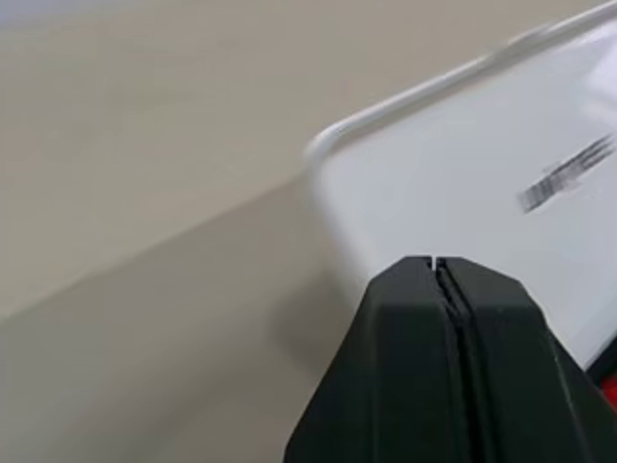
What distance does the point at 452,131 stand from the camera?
213 millimetres

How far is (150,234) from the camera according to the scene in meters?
0.33

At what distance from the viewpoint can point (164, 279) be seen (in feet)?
0.98

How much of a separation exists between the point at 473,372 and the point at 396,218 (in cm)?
12.9

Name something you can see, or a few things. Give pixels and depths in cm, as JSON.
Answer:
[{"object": "lid", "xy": [540, 133], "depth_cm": 23.3}]

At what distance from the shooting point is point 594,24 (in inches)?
10.43

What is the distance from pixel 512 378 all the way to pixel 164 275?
0.25 m

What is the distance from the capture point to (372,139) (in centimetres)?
19.9

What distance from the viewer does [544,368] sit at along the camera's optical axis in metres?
0.07

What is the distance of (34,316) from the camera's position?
28.4 cm

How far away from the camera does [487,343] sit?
0.07 meters

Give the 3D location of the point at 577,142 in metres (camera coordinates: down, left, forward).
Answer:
(-0.029, -0.087, 0.242)

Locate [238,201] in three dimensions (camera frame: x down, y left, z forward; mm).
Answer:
(-14, 31, 350)

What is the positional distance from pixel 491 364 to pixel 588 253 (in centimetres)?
17.8
